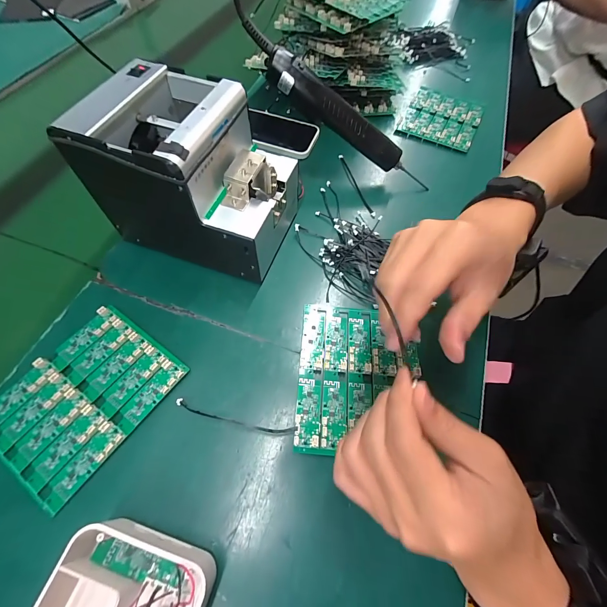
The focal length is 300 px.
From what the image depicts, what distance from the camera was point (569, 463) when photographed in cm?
29.0

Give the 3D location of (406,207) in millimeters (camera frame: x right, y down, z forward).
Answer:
(151, -140, 445)

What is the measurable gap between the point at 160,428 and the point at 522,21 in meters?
1.424

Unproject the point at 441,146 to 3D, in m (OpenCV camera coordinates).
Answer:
(0.218, -0.249, 0.483)

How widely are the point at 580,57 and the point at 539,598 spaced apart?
1087 mm

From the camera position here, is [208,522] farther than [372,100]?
No

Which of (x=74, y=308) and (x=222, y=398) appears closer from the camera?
(x=222, y=398)

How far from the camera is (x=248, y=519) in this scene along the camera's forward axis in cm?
25.2

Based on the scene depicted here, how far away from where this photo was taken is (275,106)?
49.0cm

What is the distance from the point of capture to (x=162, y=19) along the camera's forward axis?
0.718m

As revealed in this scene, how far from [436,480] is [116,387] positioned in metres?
0.282

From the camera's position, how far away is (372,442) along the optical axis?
0.174m

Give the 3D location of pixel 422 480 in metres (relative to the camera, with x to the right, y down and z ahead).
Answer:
(0.061, 0.090, 0.155)

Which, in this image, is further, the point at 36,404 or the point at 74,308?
the point at 74,308

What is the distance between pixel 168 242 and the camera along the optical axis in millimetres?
361

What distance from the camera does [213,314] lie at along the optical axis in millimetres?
337

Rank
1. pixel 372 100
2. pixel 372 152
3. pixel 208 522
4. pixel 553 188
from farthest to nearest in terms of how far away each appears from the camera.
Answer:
pixel 372 100 > pixel 372 152 > pixel 553 188 > pixel 208 522

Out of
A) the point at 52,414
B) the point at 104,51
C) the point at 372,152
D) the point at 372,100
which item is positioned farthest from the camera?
the point at 104,51

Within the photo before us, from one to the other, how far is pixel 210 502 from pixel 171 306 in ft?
0.645

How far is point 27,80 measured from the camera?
1.760 feet

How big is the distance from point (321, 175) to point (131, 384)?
1.265 ft

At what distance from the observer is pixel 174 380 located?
0.293m

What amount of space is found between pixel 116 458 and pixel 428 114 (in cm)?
63.5
